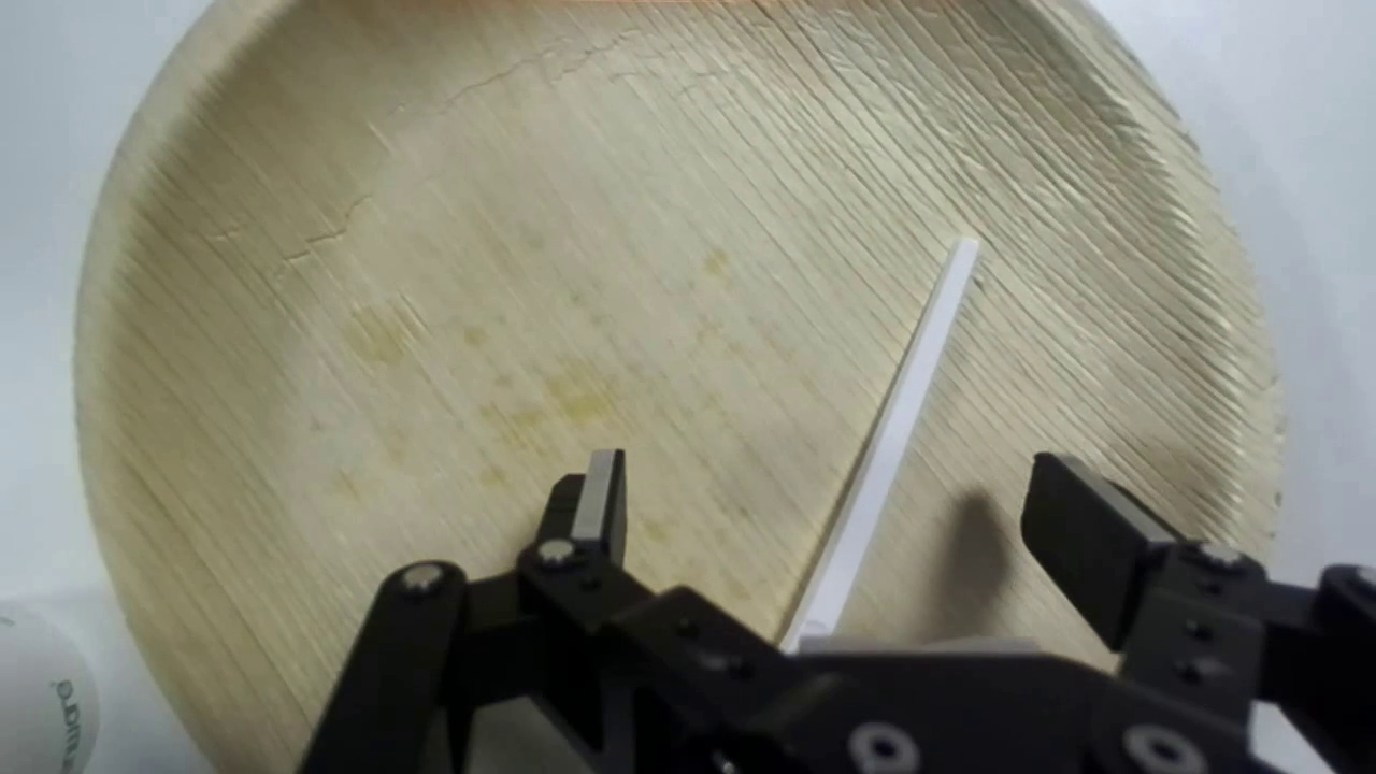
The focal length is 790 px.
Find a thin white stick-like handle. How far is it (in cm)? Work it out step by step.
Position in the image: (898, 430)
Edge pixels: (807, 636), (978, 241)
Size in pixels = sqrt((978 - 807)^2 + (636 - 241)^2) = 430 px
Physical size ≈ 9.9 cm
Distance from the camera = focal length * physical size / size in pixels = 790 * 9.9 / 430 = 18.2 cm
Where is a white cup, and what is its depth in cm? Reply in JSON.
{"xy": [43, 688], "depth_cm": 18.4}
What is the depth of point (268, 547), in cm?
18.4
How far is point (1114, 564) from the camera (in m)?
0.14
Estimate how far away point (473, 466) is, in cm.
18.6
